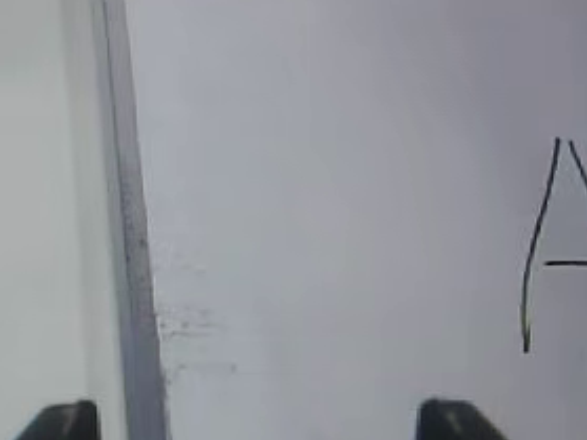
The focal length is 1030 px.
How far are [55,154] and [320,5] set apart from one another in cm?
16.5

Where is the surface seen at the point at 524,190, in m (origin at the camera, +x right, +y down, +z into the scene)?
(0.116, -0.015, 0.528)

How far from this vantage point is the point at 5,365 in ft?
1.505

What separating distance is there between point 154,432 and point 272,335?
2.74 inches

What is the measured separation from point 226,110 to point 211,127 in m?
0.013

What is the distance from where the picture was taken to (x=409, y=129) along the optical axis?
0.533 meters

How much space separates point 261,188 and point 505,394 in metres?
0.150

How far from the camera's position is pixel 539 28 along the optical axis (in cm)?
57.0

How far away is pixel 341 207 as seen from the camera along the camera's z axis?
0.510 metres

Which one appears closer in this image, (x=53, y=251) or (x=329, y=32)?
(x=53, y=251)

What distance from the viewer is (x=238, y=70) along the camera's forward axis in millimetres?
533

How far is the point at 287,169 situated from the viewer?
51.4 cm

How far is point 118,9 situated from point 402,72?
0.153 m

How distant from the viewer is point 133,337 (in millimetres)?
469

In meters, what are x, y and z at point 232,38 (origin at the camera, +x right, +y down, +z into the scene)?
(-0.032, -0.095, 0.540)

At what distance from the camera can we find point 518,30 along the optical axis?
56.7 centimetres

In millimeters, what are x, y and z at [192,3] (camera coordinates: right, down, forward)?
(-54, -115, 546)

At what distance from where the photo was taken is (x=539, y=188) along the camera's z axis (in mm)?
529

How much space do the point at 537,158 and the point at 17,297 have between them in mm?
268
